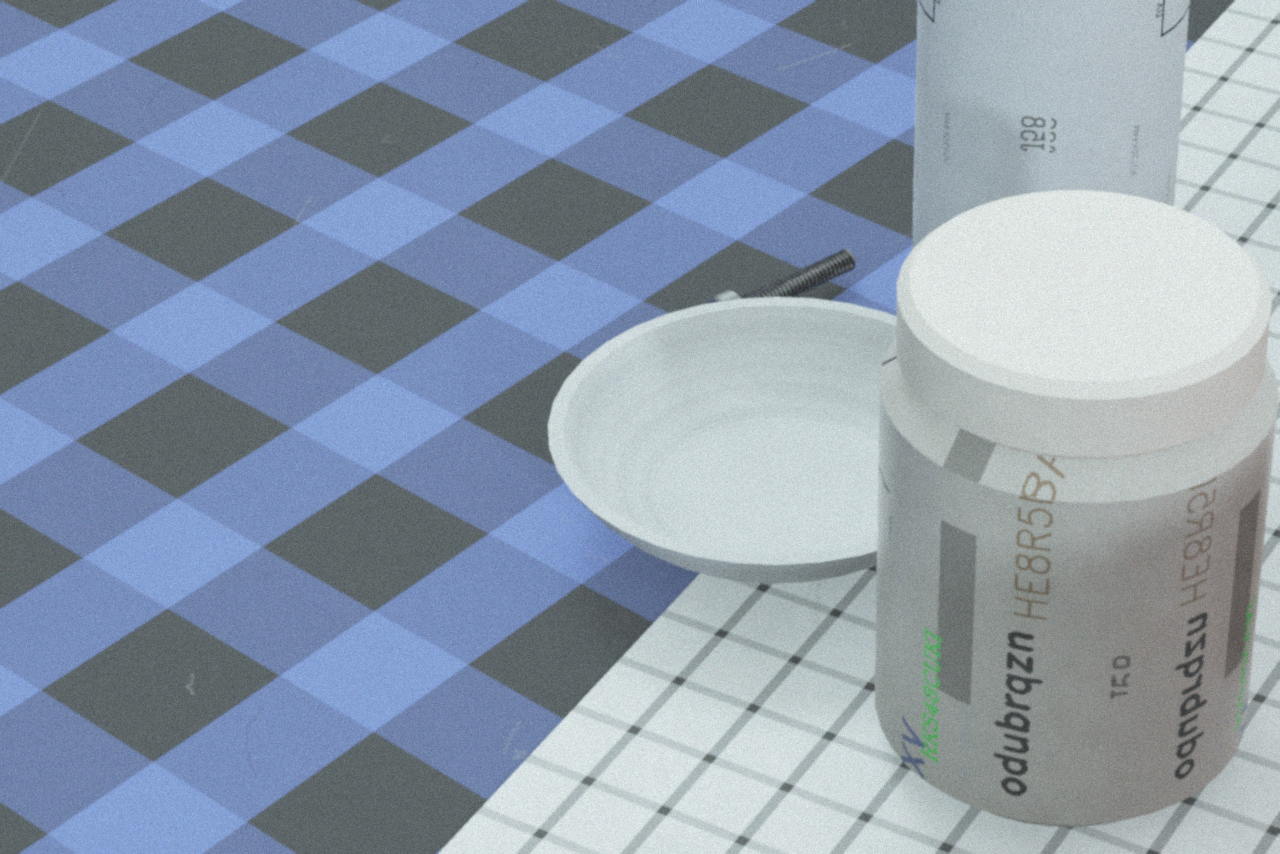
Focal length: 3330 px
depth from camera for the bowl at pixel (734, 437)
65.8cm

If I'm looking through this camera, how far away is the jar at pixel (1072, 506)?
52.3cm

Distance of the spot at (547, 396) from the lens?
68.0cm

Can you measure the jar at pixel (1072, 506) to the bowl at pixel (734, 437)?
14.5cm

